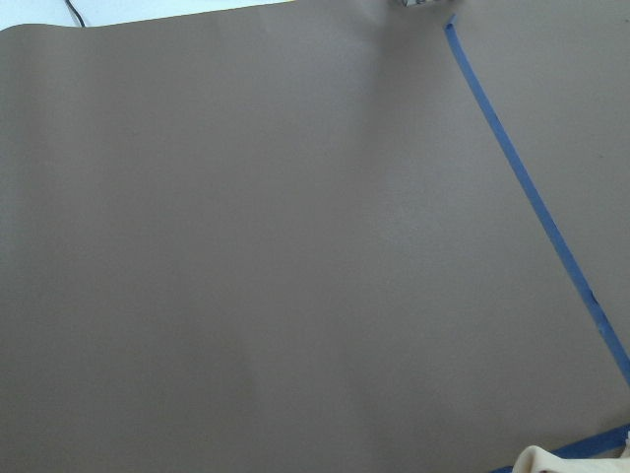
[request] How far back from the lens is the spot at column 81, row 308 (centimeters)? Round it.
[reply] 29
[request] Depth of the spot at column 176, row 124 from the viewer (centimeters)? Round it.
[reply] 35
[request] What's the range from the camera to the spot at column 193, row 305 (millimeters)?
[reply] 292
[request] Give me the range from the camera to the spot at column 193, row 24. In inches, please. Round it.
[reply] 15
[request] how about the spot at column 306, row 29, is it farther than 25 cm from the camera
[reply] Yes.
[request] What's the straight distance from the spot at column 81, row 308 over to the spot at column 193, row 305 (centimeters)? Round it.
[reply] 7
